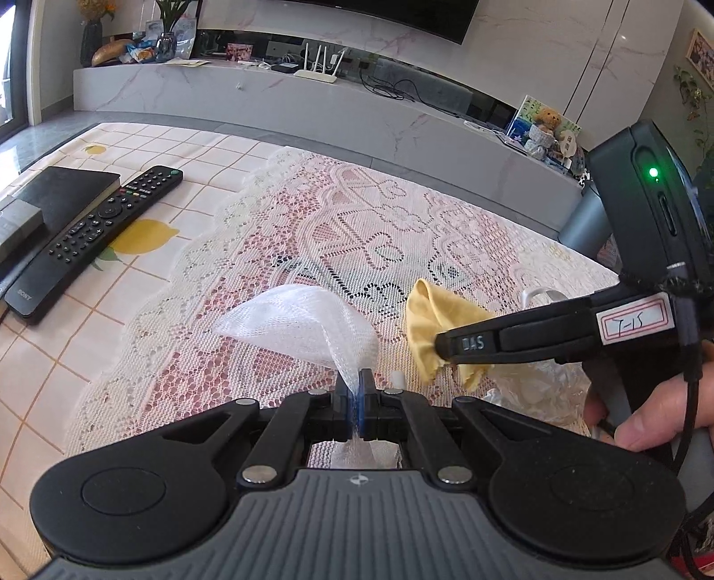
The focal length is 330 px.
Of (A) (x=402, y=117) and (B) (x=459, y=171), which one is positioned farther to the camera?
(B) (x=459, y=171)

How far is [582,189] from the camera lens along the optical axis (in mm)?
1360

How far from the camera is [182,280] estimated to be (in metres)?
0.212

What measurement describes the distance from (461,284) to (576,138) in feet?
5.851

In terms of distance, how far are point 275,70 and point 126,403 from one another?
1.589m

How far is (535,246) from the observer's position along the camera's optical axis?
0.405m

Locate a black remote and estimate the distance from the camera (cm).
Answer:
(96, 236), 19.9 cm

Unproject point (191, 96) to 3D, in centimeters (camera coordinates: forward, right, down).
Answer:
(127.8, -82.5, -99.6)

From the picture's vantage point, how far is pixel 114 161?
0.292m

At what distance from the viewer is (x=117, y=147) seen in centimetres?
31.6

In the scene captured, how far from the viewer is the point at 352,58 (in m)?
1.323

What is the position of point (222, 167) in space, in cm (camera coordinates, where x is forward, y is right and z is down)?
(32.9, -15.0, -14.4)

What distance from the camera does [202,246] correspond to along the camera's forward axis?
23.9cm

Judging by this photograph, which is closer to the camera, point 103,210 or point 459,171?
point 103,210

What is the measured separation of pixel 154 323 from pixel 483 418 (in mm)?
192

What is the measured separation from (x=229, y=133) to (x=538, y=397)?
1561mm

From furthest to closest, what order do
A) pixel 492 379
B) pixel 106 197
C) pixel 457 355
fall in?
1. pixel 106 197
2. pixel 492 379
3. pixel 457 355

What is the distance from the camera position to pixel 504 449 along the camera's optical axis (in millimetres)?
64
